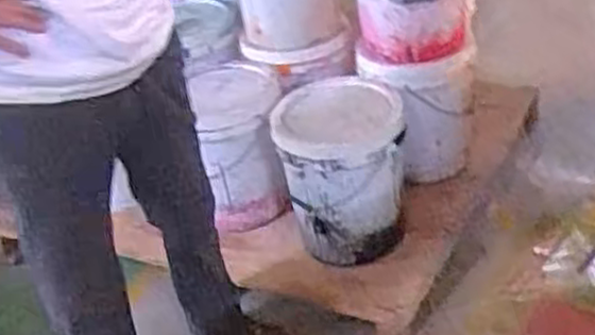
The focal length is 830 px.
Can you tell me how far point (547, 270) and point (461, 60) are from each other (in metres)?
0.525

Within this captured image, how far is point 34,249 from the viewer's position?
5.094ft

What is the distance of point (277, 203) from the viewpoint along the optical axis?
2013mm

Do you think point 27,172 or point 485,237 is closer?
point 27,172

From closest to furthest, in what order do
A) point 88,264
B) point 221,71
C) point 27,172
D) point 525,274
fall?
point 27,172, point 88,264, point 525,274, point 221,71

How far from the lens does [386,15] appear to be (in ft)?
6.345

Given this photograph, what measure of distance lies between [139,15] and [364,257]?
2.889 ft

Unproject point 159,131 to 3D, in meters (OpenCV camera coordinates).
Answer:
(-0.226, -0.060, 1.383)

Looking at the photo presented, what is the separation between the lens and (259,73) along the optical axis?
2.121 m

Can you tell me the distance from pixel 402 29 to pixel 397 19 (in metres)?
0.026

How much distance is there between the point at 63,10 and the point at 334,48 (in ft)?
3.190

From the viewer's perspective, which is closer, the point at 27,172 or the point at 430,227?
the point at 27,172

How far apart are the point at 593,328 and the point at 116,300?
3.246 feet

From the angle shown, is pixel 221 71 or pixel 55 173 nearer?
pixel 55 173

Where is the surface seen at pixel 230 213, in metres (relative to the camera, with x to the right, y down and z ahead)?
(-0.165, 0.112, 2.049)

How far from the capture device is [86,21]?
1193mm

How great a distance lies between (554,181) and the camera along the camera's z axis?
2.025 metres

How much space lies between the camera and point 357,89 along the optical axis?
191.5cm

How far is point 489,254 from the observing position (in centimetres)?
187.7

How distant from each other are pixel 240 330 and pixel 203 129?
18.47 inches

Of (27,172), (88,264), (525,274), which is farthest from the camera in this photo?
(525,274)

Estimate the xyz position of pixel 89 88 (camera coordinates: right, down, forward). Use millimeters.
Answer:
(-304, -115, 1234)

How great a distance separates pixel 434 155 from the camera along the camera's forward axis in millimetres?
2048
